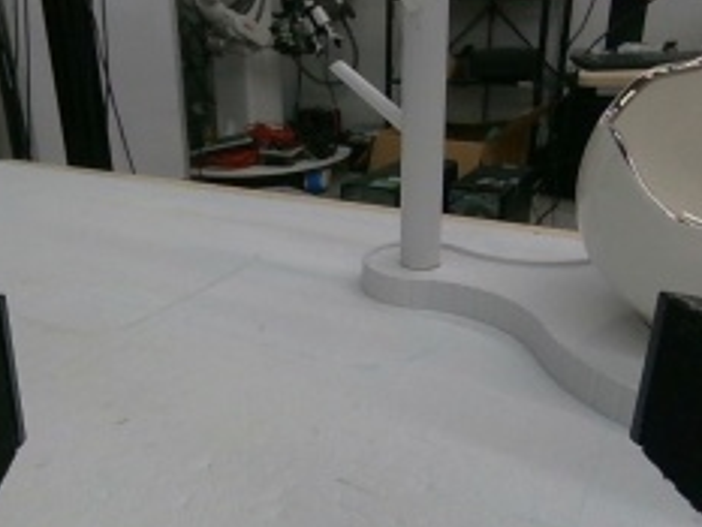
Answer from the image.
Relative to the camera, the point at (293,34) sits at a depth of 9.9 feet.
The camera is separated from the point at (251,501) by 0.6 feet.
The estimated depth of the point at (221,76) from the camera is 10.4 feet.
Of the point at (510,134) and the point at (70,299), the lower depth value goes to the point at (70,299).
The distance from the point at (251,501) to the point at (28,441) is 0.3 feet.
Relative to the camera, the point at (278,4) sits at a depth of 10.0 feet.
